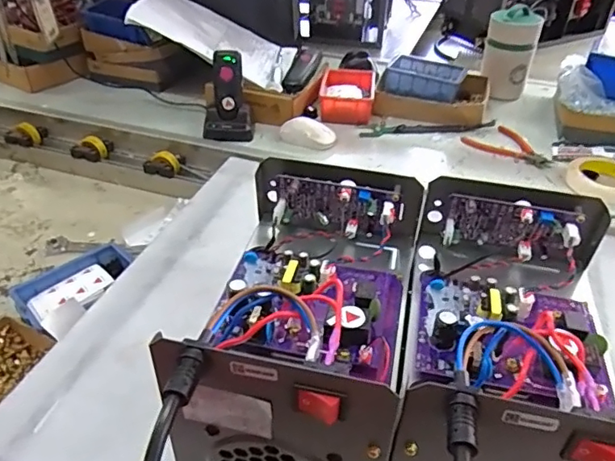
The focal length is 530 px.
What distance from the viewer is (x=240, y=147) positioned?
2.971 ft

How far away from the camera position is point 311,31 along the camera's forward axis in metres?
1.354

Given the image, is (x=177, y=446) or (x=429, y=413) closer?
(x=429, y=413)

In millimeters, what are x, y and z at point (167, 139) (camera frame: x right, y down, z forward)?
(-238, -155, 907)

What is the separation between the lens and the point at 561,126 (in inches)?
36.69

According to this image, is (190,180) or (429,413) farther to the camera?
(190,180)

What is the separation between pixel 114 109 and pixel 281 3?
425 mm

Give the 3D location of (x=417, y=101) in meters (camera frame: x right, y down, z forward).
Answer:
(0.203, -0.238, 0.980)

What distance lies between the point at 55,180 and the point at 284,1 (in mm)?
597

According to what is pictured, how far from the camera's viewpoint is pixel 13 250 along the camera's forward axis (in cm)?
79.6

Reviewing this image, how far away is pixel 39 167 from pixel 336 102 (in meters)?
0.539

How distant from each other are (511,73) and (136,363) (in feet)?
2.876

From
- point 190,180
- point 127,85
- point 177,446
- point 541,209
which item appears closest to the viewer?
point 177,446

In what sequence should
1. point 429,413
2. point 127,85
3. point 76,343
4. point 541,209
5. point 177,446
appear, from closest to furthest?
point 429,413, point 177,446, point 541,209, point 76,343, point 127,85

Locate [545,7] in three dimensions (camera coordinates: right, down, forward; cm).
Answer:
(60.7, -57.0, 136.0)

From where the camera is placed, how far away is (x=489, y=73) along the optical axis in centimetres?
105.2

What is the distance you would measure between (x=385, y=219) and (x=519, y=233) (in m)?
0.121

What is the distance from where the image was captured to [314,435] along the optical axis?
0.333 metres

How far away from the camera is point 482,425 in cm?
29.4

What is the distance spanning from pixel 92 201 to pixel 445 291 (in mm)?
666

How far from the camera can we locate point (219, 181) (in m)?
0.809

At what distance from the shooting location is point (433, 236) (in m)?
0.501

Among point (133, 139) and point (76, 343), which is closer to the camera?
point (76, 343)
